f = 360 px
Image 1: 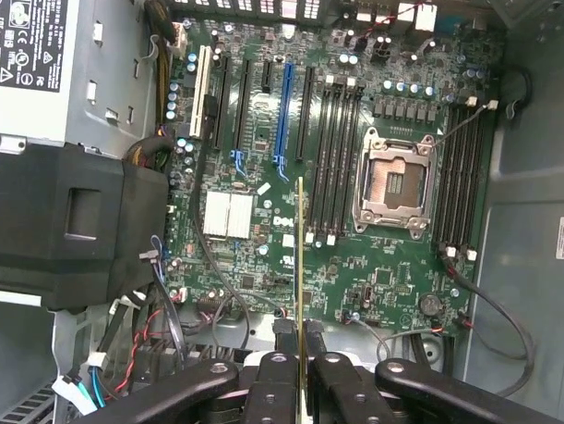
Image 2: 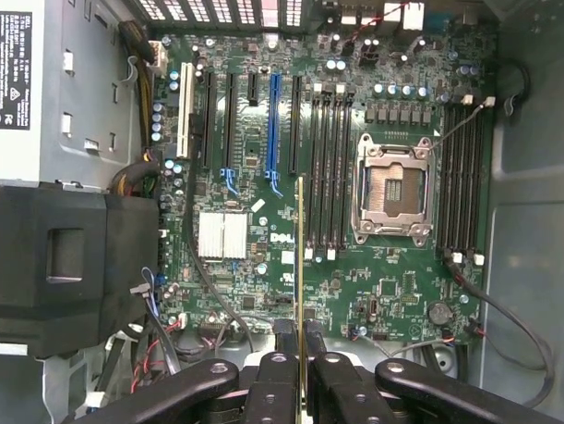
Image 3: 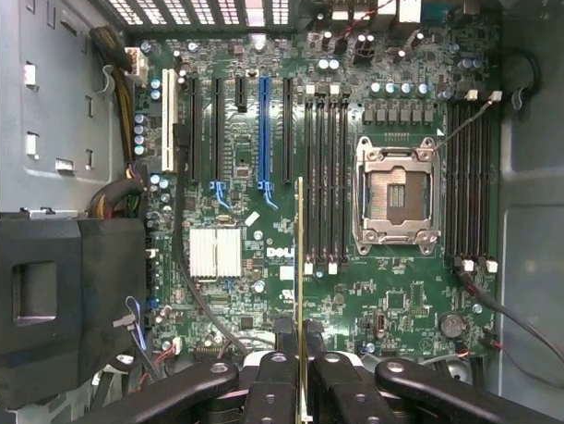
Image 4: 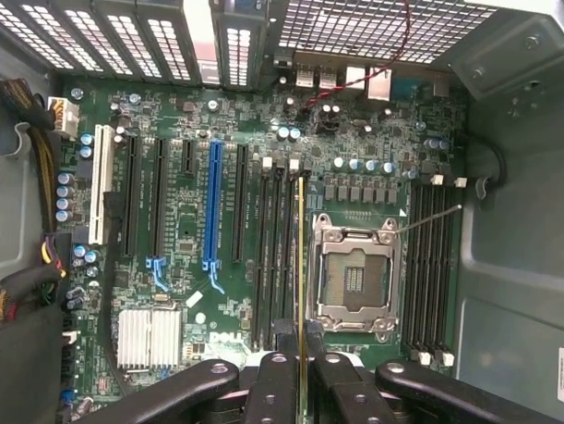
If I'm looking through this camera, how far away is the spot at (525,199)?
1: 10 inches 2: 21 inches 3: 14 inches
1
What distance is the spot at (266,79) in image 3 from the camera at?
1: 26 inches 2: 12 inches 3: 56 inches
2
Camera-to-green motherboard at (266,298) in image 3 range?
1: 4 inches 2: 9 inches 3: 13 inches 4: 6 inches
3
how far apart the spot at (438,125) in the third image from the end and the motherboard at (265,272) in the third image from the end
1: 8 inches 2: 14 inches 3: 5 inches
1
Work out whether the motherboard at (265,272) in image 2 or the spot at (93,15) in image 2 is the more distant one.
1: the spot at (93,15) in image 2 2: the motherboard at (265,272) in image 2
2
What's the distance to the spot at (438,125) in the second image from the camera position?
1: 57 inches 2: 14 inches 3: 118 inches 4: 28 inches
2
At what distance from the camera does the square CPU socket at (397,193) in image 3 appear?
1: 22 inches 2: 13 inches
2
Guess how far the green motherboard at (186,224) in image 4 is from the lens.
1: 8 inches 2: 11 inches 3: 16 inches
2
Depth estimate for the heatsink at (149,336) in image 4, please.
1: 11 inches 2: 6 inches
1
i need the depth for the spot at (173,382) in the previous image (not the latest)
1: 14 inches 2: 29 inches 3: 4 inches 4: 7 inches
3
